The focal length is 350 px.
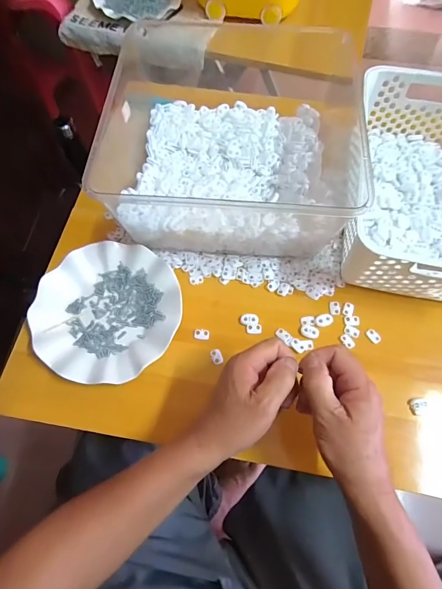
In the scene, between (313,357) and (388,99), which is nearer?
(313,357)

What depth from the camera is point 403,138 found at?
54.4cm

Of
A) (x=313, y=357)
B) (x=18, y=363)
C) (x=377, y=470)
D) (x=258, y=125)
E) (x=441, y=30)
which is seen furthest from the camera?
(x=441, y=30)

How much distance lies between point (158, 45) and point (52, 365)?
2.034 feet

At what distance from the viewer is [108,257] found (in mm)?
465

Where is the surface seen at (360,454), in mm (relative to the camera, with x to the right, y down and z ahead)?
(114, 131, 282)

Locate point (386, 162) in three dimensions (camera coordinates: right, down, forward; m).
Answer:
(0.247, -0.198, 0.516)

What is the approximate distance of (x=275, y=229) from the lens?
41.7 centimetres

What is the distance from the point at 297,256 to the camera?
472 millimetres

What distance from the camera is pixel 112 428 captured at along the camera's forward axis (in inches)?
15.83

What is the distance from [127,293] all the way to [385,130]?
47.2 cm

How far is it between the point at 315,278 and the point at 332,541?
0.32 m

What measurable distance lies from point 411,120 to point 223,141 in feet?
0.95

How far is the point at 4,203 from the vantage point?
2.722ft

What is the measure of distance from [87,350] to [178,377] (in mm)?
117

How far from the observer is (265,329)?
441 mm

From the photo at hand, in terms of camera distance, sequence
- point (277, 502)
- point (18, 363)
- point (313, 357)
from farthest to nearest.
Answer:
point (277, 502) > point (18, 363) > point (313, 357)

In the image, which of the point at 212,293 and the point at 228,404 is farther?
the point at 212,293

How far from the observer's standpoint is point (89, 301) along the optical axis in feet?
1.49

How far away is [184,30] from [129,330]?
0.61 m

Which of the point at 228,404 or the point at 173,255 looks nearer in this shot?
the point at 228,404

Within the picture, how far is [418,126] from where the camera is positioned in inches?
20.92

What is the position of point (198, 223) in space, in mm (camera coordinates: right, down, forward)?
(-29, -89, 435)
